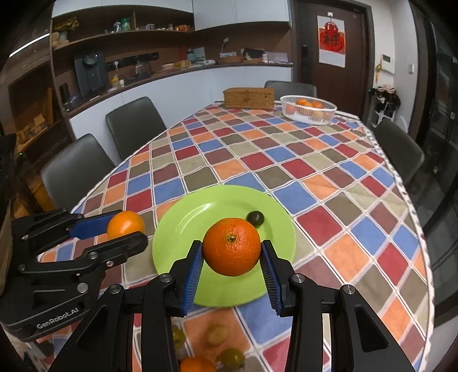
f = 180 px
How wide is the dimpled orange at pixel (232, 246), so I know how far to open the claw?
3.9 centimeters
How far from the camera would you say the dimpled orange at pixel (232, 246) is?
10.5 centimeters
